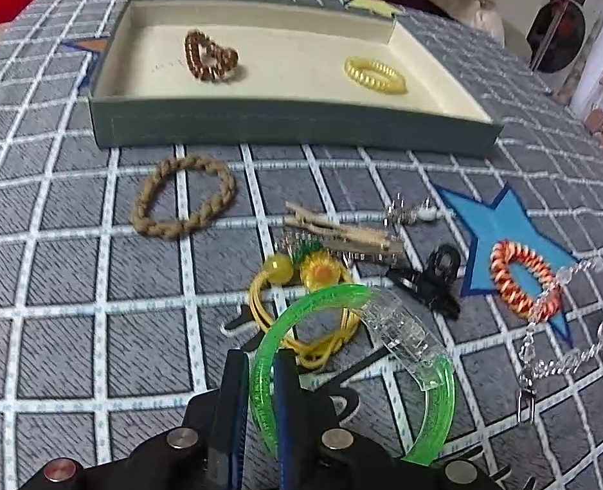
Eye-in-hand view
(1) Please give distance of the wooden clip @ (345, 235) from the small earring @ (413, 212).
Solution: They're about 5.6 centimetres apart.
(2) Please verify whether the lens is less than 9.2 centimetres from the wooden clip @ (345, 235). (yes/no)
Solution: No.
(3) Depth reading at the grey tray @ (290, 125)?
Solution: It's 23.3 centimetres away.
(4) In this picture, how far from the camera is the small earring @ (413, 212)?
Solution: 22.9 centimetres or so.
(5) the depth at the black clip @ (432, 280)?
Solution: Roughly 18.2 centimetres from the viewpoint.
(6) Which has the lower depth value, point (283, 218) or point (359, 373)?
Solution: The closer one is point (359, 373).
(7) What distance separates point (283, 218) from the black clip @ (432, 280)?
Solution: About 8.2 centimetres apart.
